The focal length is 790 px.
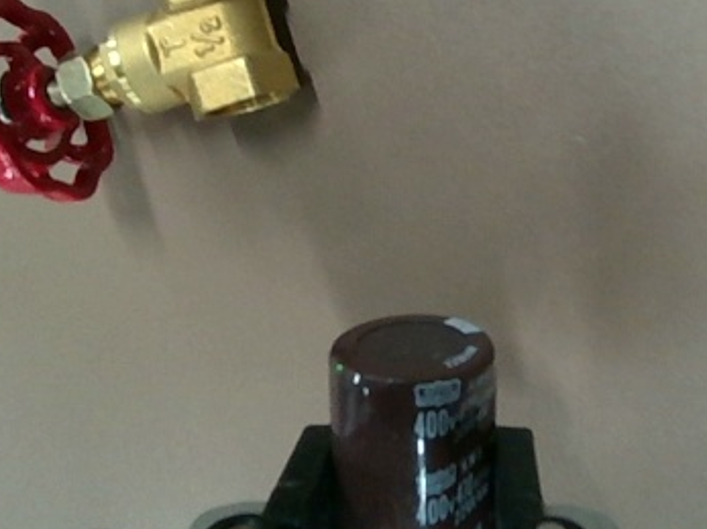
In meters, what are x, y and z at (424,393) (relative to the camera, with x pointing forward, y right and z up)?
(0.132, 0.012, -0.021)

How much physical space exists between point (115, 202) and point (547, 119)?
0.419 ft

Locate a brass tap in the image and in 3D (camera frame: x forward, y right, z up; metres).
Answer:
(194, 43), at (0.182, -0.035, 0.050)

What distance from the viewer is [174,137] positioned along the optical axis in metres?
0.220

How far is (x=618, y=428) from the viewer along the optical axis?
18.2 cm

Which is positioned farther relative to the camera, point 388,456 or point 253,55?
point 253,55

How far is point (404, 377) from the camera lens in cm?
13.3

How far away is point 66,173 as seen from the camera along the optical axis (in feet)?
0.705

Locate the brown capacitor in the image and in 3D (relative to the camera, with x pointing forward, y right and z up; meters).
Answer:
(414, 448), at (0.135, 0.011, -0.031)

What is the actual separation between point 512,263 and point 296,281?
0.196ft

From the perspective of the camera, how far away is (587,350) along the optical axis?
181 millimetres

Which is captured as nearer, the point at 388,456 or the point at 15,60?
the point at 388,456

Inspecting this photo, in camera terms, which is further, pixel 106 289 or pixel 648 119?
pixel 106 289

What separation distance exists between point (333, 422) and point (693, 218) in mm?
87

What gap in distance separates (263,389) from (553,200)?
9.9cm

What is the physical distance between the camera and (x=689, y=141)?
0.159 m

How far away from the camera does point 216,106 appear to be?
181 millimetres

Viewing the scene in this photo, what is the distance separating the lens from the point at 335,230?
0.204 meters

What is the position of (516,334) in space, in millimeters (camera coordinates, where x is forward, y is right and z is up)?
(188, 39, -17)
